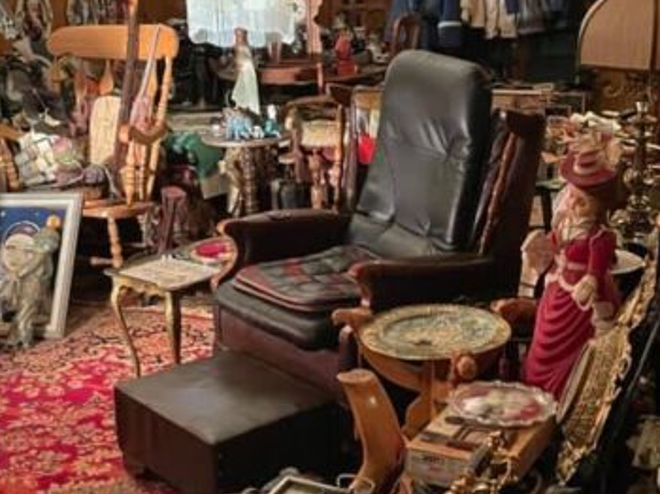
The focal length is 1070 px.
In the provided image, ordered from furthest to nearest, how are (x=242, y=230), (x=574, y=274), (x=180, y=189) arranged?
1. (x=180, y=189)
2. (x=242, y=230)
3. (x=574, y=274)

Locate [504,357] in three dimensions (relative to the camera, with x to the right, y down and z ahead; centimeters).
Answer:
(48, 30, 296)

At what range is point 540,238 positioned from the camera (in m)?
2.76

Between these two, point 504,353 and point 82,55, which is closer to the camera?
point 504,353

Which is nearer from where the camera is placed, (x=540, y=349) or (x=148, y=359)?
(x=540, y=349)

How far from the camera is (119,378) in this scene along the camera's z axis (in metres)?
4.15

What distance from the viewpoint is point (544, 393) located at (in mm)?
2436

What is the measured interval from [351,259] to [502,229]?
59cm

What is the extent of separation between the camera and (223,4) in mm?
5365

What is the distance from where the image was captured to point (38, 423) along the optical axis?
3.81 m

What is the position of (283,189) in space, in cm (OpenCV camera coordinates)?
(-22, -27, 509)

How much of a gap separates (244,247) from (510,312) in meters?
1.15

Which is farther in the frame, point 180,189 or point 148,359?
point 180,189

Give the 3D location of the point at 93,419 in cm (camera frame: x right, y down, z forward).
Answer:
(-84, 61, 382)

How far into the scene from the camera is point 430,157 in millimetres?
3669

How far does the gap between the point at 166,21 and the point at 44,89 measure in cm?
151

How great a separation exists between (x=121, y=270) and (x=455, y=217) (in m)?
1.24

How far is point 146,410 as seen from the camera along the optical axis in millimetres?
3183

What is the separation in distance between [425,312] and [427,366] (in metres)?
0.29

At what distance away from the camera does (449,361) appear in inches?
108

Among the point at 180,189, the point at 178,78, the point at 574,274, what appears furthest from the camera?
the point at 178,78

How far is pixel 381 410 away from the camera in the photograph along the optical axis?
2.60 meters

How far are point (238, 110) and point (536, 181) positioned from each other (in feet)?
7.41
